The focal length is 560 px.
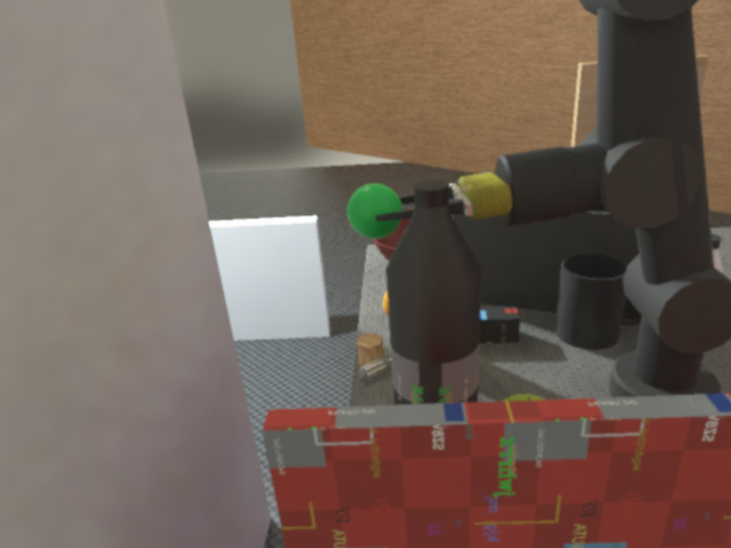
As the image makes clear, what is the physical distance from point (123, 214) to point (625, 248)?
2.435 feet

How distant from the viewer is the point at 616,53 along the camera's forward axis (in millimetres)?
505

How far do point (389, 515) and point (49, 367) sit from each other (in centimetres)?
48.6

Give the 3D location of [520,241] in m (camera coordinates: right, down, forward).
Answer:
(0.239, -0.050, 0.862)

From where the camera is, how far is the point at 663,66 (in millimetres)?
491

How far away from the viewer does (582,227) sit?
0.815m

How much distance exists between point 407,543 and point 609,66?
446 millimetres

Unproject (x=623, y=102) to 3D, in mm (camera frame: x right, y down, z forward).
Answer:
(240, -160, 520)

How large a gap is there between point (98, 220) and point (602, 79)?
65.0cm

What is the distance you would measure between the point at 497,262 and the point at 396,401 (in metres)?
0.401

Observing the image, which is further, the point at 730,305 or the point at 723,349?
the point at 723,349

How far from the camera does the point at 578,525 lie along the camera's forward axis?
0.355 m

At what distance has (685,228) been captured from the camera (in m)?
0.551

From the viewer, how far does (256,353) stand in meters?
2.402

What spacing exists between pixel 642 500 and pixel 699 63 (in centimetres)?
191.3

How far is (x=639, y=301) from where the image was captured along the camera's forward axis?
0.624 m

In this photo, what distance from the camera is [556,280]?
0.864 m

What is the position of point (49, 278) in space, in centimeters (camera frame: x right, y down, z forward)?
(-37.1, 0.6, 66.6)

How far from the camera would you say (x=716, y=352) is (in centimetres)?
75.6
